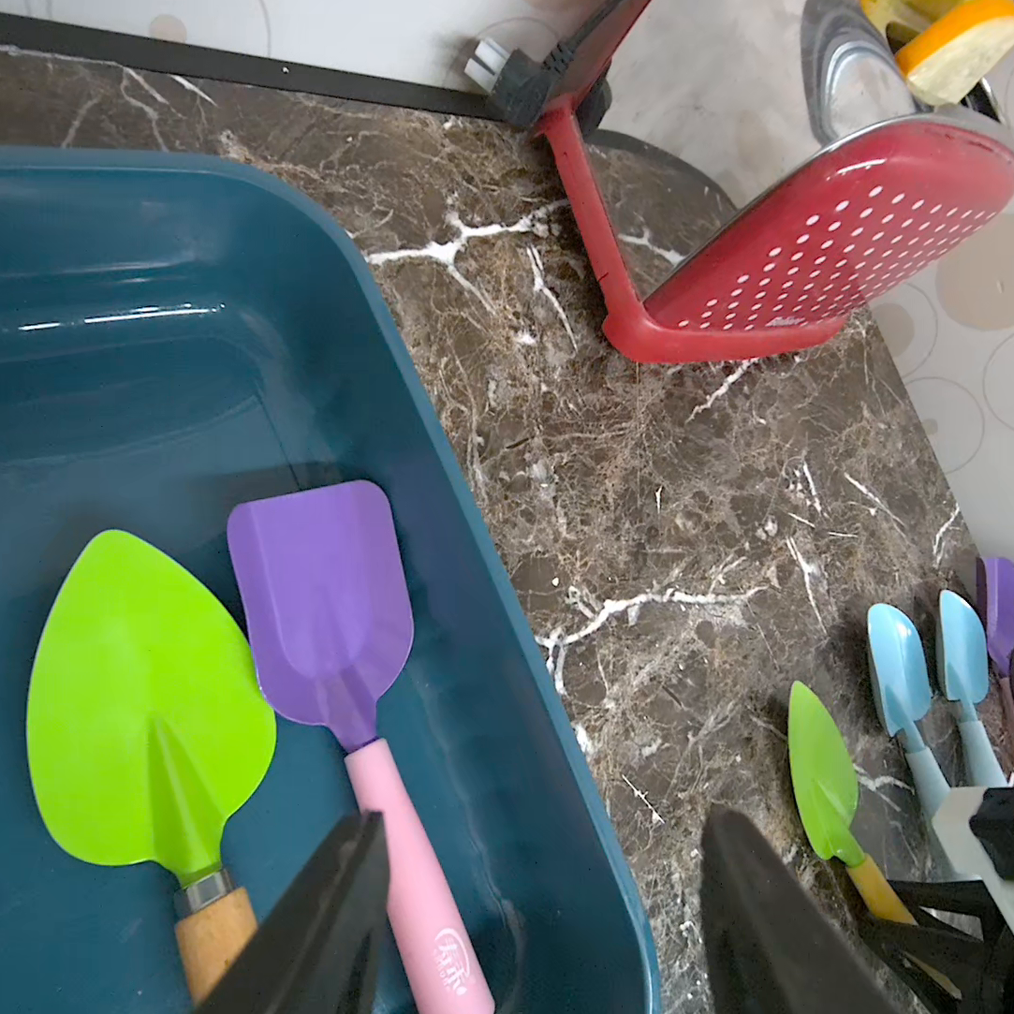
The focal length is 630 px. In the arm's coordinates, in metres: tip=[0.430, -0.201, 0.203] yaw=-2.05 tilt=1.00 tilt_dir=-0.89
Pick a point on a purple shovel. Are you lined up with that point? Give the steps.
Purple shovel: pixel (315, 542)
Going straight down, the gripper lands at: (282, 803)
Offset right in the image ≈ -0.005 m, after correcting for the viewing angle (in raw pixels, the point is right of the landing spot)
Offset up in the image ≈ 0.092 m
Image right, in the arm's axes = (cos(yaw), sin(yaw)) = (cos(-2.05), sin(-2.05)) = (-0.461, -0.887)
Image up, in the arm's axes = (-sin(yaw), cos(yaw)) = (0.887, -0.461)
Move = offset right × image right + offset up × image up = -0.005 × (-0.461, -0.887) + 0.092 × (0.887, -0.461) = (0.084, -0.038) m
Target = tip + move = (0.430, -0.201) + (0.084, -0.038) = (0.514, -0.239) m
Length of the move = √(0.084² + (-0.038)²) = 0.092 m
Lined up (within 0.02 m)? 0.092 ≥ 0.02, so no
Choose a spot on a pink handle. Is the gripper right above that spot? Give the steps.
Pink handle: pixel (439, 960)
Going straight down, the gripper lands at: (282, 803)
Offset right in the image ≈ 0.056 m
Offset up in the image ≈ -0.049 m
Image right, in the arm's axes = (cos(yaw), sin(yaw)) = (cos(-2.05), sin(-2.05)) = (-0.461, -0.887)
Image up, in the arm's axes = (-sin(yaw), cos(yaw)) = (0.887, -0.461)
Move = offset right × image right + offset up × image up = 0.056 × (-0.461, -0.887) + (-0.049) × (0.887, -0.461) = (-0.069, -0.027) m
Target = tip + move = (0.430, -0.201) + (-0.069, -0.027) = (0.361, -0.228) m
Length of the move = √((-0.069)² + (-0.027)²) = 0.074 m
Lined up (within 0.02 m)? 0.074 ≥ 0.02, so no
